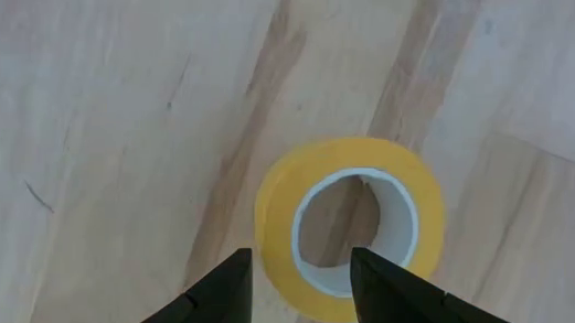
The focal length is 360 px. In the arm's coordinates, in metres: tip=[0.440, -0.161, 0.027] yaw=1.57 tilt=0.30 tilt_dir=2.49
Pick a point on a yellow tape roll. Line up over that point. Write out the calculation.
Yellow tape roll: pixel (313, 287)
Spot straight below the gripper: (297, 257)
Error right in the image ≈ 0.006 m
Error up in the image ≈ -0.010 m
Image right, in the arm's axes = (cos(yaw), sin(yaw)) = (cos(1.57), sin(1.57)) = (0.001, 1.000)
Image up, in the arm's axes = (-sin(yaw), cos(yaw)) = (-1.000, 0.001)
Move = error right × image right + error up × image up = 0.006 × (0.001, 1.000) + (-0.010) × (-1.000, 0.001) = (0.010, 0.006) m
New position = tip + move = (0.440, -0.161) + (0.010, 0.006) = (0.450, -0.155) m
Distance to move = √(0.010² + 0.006²) = 0.012 m
Lined up before moving (within 0.02 m)? 0.012 < 0.02, so yes
